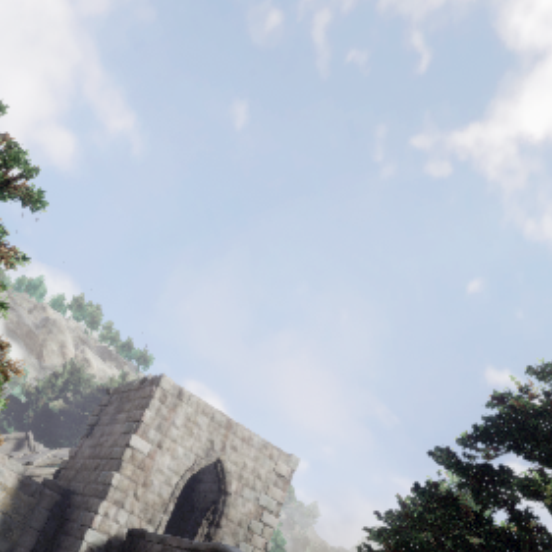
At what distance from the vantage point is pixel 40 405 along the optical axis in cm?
5274

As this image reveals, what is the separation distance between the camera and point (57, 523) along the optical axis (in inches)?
724

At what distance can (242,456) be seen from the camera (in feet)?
66.1

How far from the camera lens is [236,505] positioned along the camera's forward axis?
64.1 ft

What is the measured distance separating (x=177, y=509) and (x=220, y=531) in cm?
584

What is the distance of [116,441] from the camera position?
1872 centimetres

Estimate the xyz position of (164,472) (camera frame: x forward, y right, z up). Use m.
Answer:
(18.27, -3.44, -6.06)

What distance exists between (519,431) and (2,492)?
14235 mm

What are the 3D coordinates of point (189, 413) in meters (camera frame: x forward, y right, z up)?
(19.32, -2.79, -4.46)

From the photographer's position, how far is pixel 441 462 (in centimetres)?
1388

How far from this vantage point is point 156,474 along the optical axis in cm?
1810

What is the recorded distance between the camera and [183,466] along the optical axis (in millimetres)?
18725

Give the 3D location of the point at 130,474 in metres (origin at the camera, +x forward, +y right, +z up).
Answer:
(17.60, -4.32, -5.94)

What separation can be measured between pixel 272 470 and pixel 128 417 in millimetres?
5229

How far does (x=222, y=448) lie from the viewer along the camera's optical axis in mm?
19748
